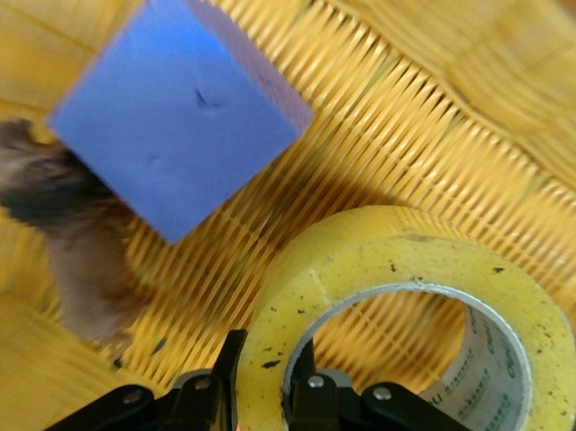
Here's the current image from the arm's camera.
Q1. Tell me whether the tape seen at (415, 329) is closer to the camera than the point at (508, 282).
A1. no

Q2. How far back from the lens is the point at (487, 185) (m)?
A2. Looks like 0.175 m.

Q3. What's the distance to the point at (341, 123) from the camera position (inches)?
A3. Its depth is about 6.9 in.

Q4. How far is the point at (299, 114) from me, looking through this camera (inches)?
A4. Its depth is about 5.4 in.

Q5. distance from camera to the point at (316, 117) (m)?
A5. Maybe 0.175 m.

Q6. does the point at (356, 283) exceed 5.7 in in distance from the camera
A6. no

